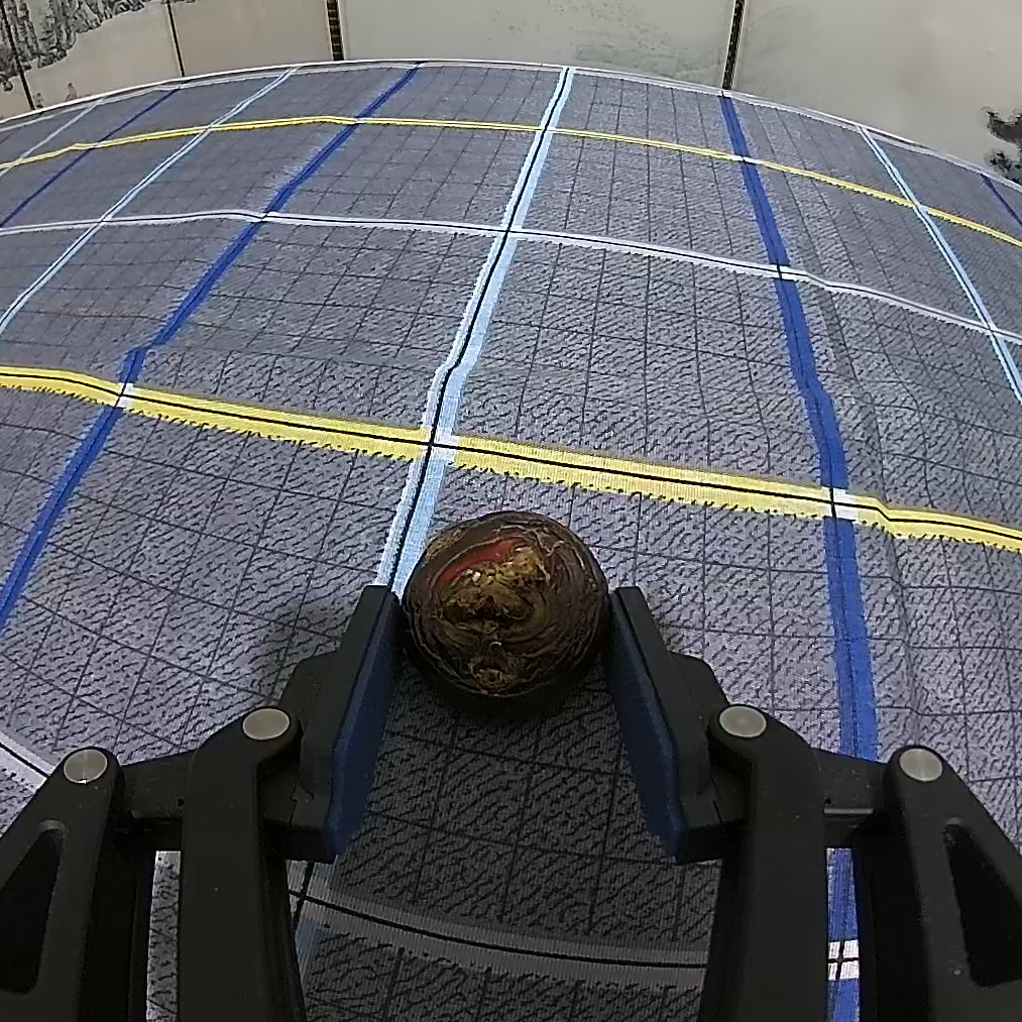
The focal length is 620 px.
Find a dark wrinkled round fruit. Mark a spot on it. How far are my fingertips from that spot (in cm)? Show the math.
Where the fingertips would meet: at (500, 618), depth: about 12.9 cm
Dark wrinkled round fruit: at (504, 620), depth: about 10.3 cm
Ahead = object depth - fingertip depth = 10.3 - 12.9 = -2.6 cm
Right of the fingertips: about 0.0 cm
Down from the fingertips: about -0.7 cm
Distance = sqrt(ahead^2 + right^2 + down^2) = sqrt((-2.6)^2 + 0.0^2 + (-0.7)^2) = 2.7 cm
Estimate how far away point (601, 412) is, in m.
0.164
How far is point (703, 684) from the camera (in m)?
0.087
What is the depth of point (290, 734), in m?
0.074
